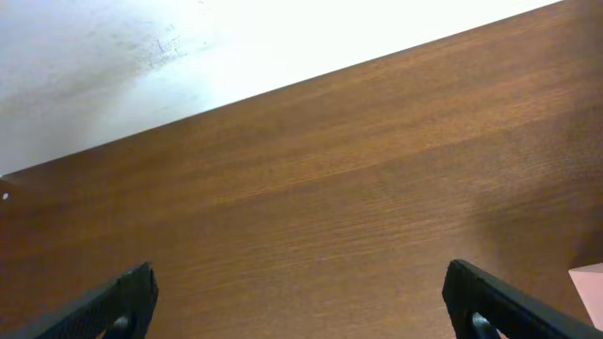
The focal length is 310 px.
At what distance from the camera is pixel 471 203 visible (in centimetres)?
35.3

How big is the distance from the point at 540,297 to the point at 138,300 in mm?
384

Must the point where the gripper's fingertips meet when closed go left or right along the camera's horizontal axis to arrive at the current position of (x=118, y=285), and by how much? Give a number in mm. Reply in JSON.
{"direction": "left", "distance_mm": 46}

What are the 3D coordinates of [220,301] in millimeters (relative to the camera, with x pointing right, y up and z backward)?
(-105, -166, -385)

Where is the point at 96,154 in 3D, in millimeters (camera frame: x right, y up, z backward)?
(-336, 25, -495)

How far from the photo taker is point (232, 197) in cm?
42.1

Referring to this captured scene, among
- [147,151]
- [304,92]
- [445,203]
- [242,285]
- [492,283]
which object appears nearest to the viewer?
[492,283]

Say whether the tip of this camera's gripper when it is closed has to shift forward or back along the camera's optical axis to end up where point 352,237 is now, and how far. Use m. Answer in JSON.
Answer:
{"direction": "forward", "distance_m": 0.277}

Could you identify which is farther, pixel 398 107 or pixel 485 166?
pixel 398 107

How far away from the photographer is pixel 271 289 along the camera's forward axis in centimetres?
37.6

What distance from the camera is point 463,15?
384 mm

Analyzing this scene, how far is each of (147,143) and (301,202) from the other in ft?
0.879

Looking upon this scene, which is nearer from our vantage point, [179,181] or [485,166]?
[485,166]

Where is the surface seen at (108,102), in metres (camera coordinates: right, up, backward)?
(-0.260, 0.092, -0.407)

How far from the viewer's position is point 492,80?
0.386 m

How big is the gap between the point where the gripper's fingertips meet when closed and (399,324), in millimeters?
297

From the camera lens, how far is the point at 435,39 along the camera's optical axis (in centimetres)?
41.7

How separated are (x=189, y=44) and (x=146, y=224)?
0.850ft

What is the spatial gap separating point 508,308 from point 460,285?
0.020 meters

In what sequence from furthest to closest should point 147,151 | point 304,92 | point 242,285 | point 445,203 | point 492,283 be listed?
point 147,151, point 304,92, point 242,285, point 445,203, point 492,283

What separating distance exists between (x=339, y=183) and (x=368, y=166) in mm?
43

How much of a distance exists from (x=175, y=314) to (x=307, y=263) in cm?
18.7

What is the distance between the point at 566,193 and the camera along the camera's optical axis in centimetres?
33.4

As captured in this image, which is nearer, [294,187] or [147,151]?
[294,187]

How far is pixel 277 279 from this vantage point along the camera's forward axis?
378 mm

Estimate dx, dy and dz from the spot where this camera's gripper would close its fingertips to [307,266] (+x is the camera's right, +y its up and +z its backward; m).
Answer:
(0.007, -0.084, -0.279)

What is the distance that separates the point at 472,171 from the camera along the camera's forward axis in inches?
14.25
